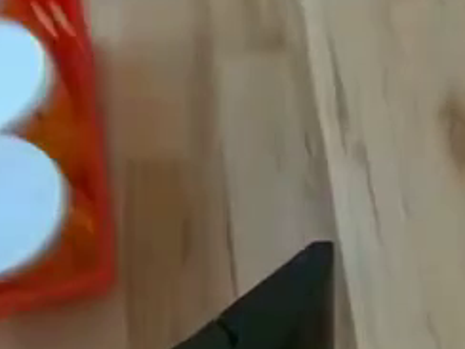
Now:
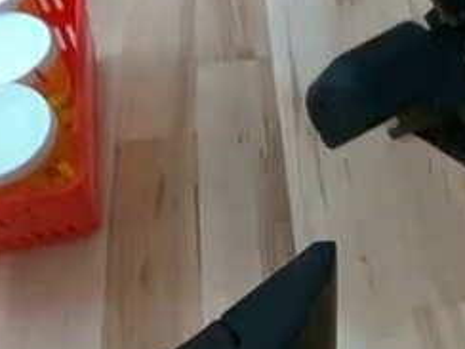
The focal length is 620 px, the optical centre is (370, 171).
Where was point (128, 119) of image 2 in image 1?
[138, 130]
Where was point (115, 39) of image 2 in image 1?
[112, 12]
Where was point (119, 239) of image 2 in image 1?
[141, 294]
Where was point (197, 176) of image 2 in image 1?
[228, 210]
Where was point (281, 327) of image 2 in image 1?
on the gripper
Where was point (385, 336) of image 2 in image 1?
out of view
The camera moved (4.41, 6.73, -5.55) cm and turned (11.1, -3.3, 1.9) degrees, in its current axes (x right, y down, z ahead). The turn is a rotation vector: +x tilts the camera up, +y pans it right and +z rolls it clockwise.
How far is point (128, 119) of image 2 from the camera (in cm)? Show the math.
Same point in image 1: (138, 130)
Lens distortion: small
Without the rotation = (138, 130) rotated by (-11.1, 3.3, -1.9) degrees = (177, 257)
Shift in y = 257 - 119 = 138 px
Pixels from centre = 257 - 171 = 86 px
Depth = (focal length * move down - pixels from centre * move ahead) / shift = (620 * 6.73 - 86 * (-5.55)) / 138 = (4172.6 - (-477.3)) / 138 = 4649.9 / 138 = 33.7 cm
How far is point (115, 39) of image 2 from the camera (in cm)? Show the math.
Same point in image 1: (112, 12)
Lens distortion: small
Without the rotation = (112, 12) rotated by (-11.1, 3.3, -1.9) degrees = (157, 145)
Shift in y = 145 - 39 = 106 px
Pixels from centre = 145 - 171 = -26 px
Depth = (focal length * move down - pixels from centre * move ahead) / shift = (620 * 6.73 - (-26) * (-5.55)) / 106 = (4172.6 - 144.3) / 106 = 4028.3 / 106 = 38.0 cm
